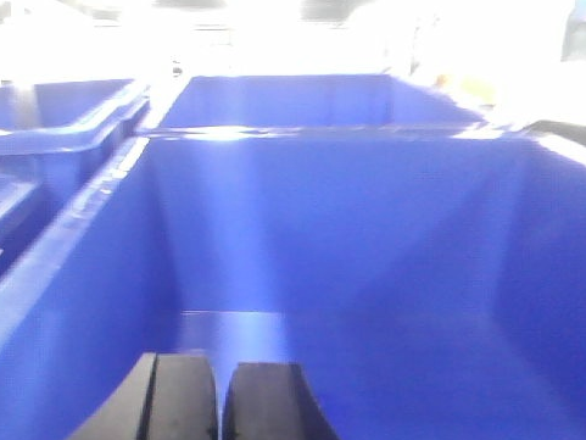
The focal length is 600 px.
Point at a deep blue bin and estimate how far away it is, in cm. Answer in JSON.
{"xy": [212, 100], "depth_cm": 91.4}
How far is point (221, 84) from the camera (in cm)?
90.8
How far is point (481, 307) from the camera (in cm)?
54.4
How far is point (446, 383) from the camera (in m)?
0.456
